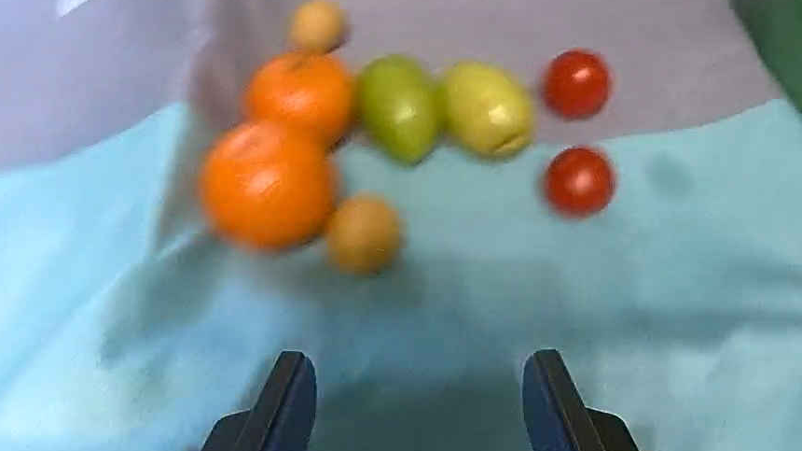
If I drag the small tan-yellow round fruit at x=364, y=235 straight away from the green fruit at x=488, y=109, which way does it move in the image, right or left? left
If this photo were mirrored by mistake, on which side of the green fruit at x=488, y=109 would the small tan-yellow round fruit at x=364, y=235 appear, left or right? right
